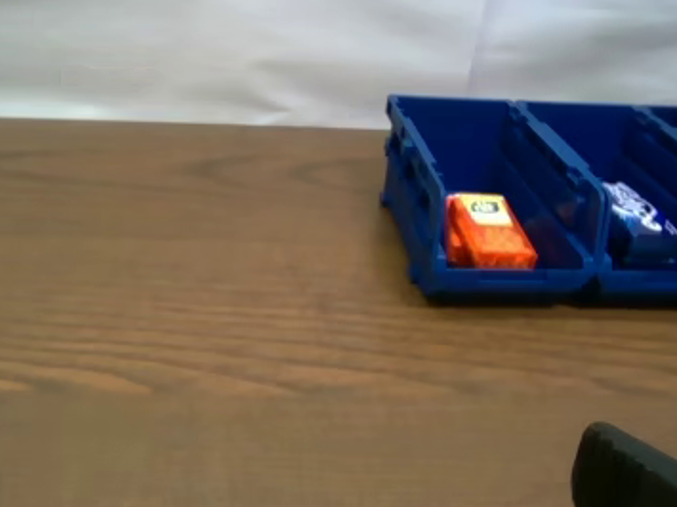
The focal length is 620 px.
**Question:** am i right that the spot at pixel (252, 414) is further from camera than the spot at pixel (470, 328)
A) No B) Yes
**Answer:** A) No

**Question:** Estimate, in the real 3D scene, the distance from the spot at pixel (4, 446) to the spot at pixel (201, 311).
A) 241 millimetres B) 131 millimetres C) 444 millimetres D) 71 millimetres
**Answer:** B) 131 millimetres

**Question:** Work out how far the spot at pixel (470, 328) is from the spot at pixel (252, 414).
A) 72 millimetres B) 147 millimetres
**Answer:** B) 147 millimetres

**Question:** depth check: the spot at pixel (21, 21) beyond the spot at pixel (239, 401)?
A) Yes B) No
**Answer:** A) Yes

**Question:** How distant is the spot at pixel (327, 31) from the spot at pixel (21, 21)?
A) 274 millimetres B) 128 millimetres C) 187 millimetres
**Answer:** A) 274 millimetres

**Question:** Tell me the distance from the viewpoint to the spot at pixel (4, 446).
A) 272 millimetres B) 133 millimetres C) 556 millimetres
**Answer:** A) 272 millimetres

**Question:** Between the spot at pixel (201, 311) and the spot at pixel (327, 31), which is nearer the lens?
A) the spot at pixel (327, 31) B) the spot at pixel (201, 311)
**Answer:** B) the spot at pixel (201, 311)

